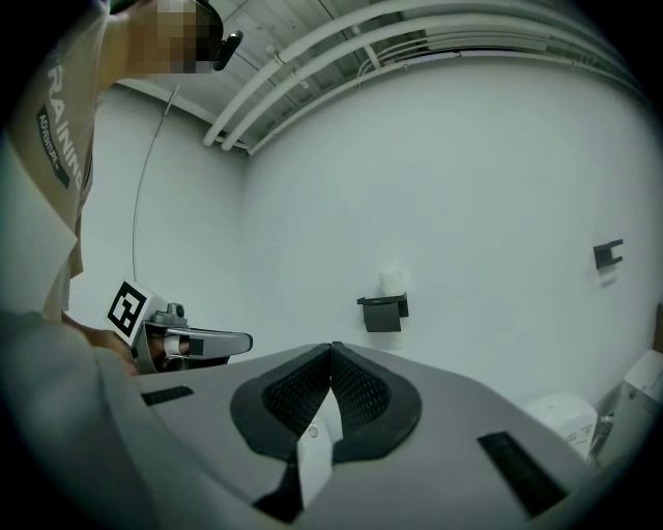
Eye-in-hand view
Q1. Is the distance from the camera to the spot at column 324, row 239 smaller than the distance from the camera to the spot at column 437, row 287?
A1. no

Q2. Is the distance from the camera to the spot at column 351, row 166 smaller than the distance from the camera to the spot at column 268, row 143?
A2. yes

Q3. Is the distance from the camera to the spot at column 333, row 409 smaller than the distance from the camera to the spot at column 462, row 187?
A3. no

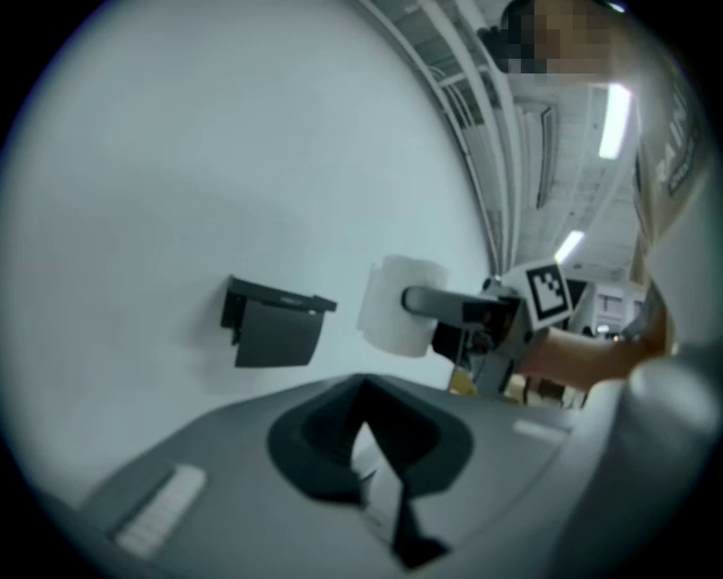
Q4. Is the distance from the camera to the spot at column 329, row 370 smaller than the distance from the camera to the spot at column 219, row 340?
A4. no

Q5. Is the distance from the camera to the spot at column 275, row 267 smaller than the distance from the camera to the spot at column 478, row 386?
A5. no

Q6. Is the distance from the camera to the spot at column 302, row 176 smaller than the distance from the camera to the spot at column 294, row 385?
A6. yes

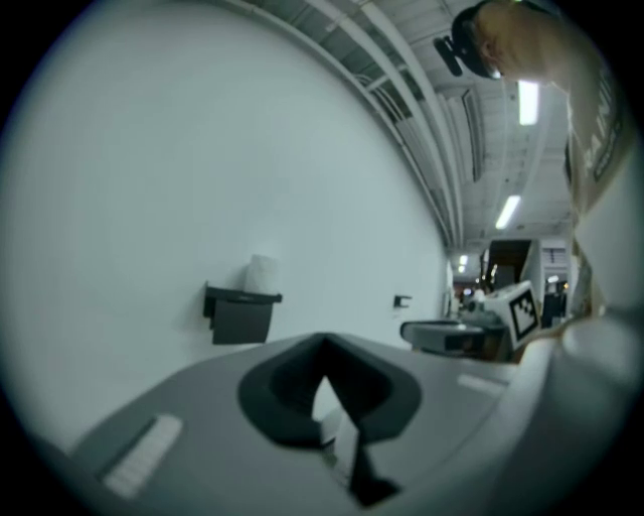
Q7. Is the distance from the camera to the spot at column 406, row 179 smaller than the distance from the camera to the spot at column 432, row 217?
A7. yes

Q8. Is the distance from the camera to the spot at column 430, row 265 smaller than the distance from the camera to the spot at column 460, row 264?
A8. yes

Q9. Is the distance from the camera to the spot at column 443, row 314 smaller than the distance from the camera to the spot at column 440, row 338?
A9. no

